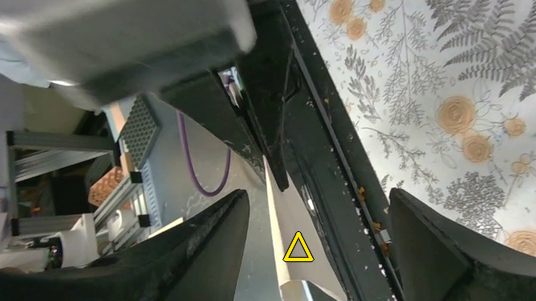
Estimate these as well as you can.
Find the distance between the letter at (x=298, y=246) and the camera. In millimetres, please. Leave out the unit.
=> 177
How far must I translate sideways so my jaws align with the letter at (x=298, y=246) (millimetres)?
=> left by 10
